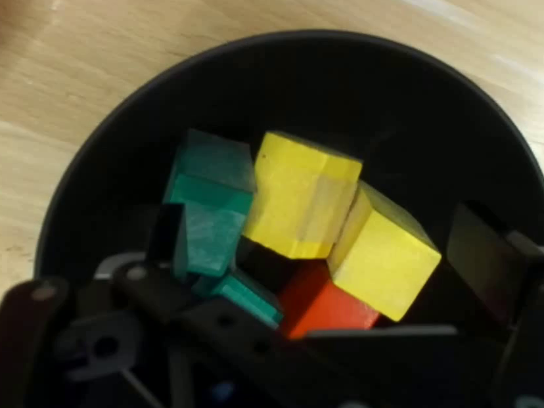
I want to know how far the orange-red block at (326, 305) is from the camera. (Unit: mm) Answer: 191 mm from the camera.
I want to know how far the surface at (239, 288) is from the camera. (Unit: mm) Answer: 193 mm from the camera.
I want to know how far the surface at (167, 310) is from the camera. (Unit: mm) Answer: 97 mm from the camera.
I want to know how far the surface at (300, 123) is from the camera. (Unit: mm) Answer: 195 mm from the camera.
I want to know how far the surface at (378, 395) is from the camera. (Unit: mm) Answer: 73 mm from the camera.
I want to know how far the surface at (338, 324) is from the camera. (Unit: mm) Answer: 193 mm from the camera.
